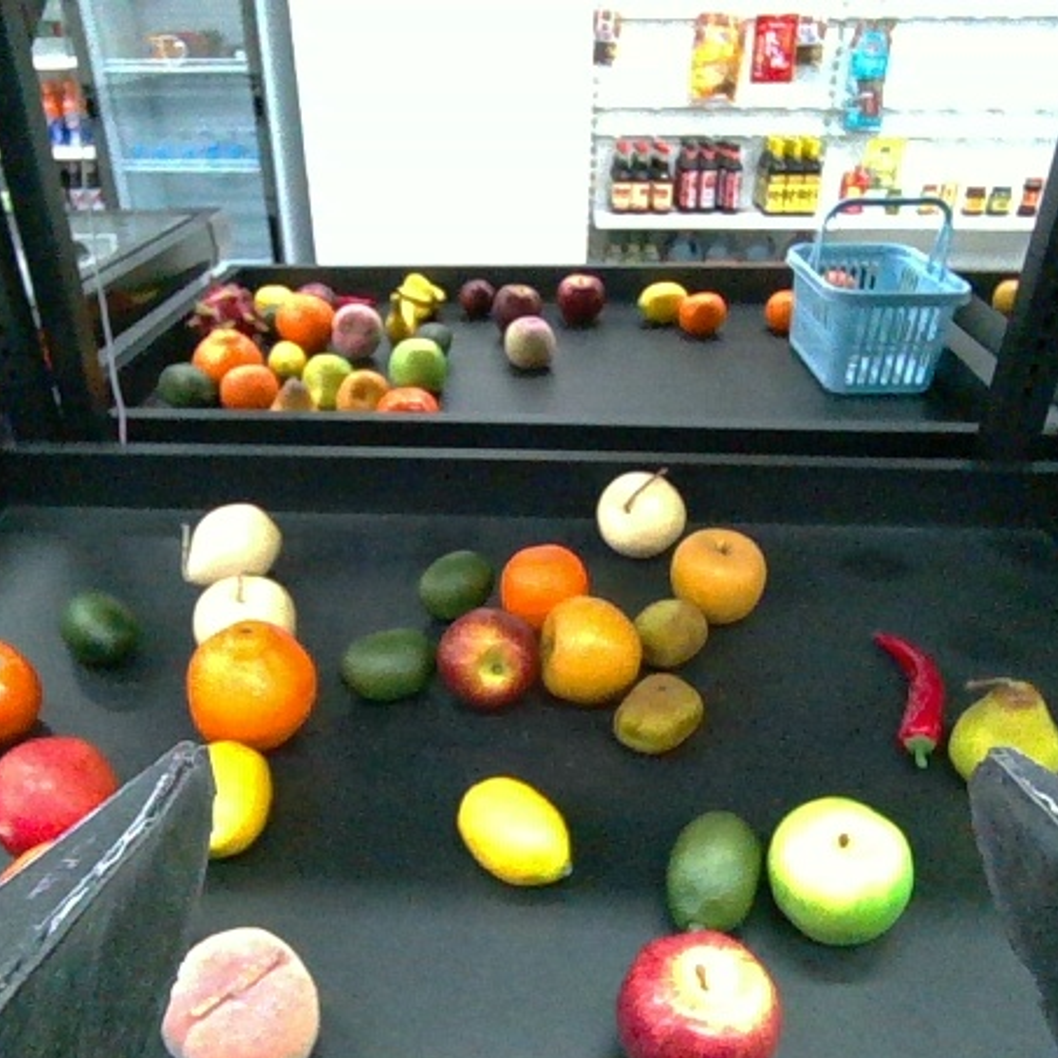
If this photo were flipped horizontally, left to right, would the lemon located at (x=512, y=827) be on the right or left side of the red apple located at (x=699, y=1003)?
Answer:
right
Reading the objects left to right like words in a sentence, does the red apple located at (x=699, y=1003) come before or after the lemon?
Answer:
after
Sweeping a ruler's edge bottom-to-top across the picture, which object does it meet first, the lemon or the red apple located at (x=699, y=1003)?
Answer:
the red apple
